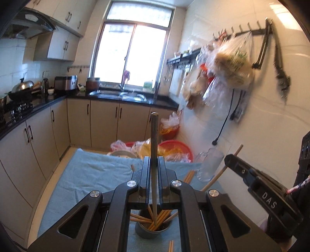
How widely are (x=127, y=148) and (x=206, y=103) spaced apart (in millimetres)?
652

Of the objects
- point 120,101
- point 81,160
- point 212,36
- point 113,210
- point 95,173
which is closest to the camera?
point 113,210

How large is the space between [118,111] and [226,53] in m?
1.237

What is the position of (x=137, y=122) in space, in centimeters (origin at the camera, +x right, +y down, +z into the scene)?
(-20.3, -8.8, 145.3)

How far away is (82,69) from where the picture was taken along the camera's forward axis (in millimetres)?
1486

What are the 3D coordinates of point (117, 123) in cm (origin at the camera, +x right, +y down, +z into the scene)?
(-45.2, -7.4, 142.1)

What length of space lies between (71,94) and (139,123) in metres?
1.007

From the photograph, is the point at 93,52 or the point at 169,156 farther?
the point at 93,52

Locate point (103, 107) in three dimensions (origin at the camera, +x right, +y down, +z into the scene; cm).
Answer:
(-60.0, -25.5, 130.9)

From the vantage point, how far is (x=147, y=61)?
1720mm

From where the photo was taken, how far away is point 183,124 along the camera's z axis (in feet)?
4.058

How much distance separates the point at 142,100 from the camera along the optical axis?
4.716 feet

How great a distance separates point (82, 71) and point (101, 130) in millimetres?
1064

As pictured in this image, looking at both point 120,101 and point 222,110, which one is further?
point 120,101

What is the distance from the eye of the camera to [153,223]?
0.732 ft

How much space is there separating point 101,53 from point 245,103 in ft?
6.707

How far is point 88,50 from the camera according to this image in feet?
4.496

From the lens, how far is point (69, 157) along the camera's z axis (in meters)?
1.264

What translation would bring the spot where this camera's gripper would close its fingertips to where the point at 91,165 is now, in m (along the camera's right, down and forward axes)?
(-0.263, 0.119, 0.307)

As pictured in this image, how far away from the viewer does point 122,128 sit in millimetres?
1466

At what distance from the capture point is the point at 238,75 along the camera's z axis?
0.413 meters

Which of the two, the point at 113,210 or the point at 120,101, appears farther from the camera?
the point at 120,101

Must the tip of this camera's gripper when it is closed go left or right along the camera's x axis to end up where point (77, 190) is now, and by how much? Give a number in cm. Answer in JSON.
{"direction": "left", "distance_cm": 26.5}

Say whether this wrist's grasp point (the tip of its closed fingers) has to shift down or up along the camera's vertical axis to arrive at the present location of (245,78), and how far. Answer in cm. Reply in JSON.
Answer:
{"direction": "up", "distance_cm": 27.5}

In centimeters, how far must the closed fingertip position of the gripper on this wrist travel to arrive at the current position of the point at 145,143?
74.3

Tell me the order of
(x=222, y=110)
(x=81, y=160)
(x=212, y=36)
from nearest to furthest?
1. (x=81, y=160)
2. (x=222, y=110)
3. (x=212, y=36)

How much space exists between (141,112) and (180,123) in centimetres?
47.0
